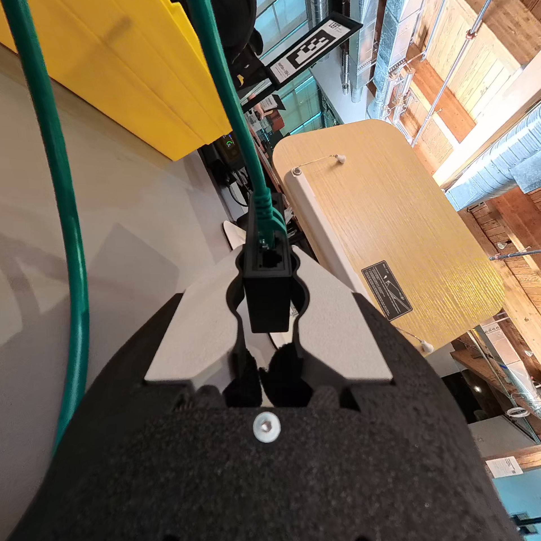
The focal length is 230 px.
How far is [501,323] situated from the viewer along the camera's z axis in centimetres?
453.9

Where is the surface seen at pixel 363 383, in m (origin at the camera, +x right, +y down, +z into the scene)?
(0.026, 0.031, 0.062)

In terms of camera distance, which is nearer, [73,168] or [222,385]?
[222,385]

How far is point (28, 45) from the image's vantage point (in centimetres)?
7.0

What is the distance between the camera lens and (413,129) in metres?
4.567

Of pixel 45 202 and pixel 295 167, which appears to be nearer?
pixel 45 202

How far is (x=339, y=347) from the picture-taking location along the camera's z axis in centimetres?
7.2

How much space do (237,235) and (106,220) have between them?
24.0 cm

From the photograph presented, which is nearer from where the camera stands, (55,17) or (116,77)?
(55,17)

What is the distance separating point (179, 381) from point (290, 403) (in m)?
0.058

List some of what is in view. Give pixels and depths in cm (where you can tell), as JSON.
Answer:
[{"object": "green cord", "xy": [73, 234]}, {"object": "small black switch", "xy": [268, 298], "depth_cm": 11.7}, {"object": "tilted wooden board", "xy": [395, 219], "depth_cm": 31.9}]

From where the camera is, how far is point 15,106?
13.7 centimetres

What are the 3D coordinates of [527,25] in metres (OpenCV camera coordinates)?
(2.421, -2.315, 2.142)

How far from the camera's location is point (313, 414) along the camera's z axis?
52mm

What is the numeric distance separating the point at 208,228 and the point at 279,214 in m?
0.211

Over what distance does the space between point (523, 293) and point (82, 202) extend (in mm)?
6023

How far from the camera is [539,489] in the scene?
3.854m

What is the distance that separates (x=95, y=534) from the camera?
37 millimetres
